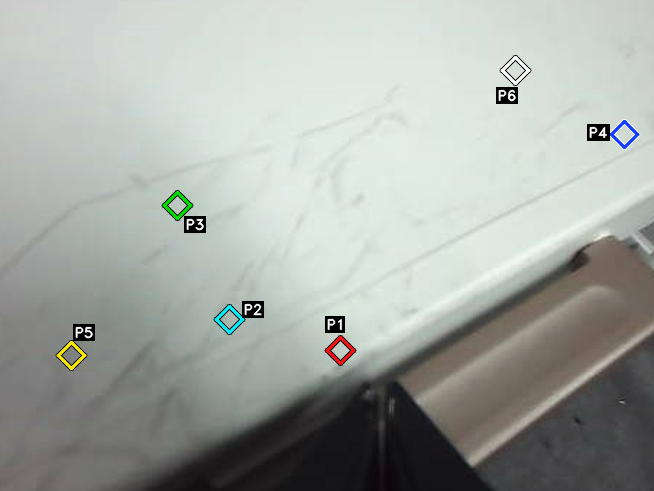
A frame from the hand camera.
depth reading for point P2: 12.7 cm
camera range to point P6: 18.3 cm
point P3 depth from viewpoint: 14.0 cm
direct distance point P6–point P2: 11.2 cm
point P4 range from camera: 17.5 cm
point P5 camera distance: 11.9 cm
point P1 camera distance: 12.7 cm
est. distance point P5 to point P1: 4.7 cm
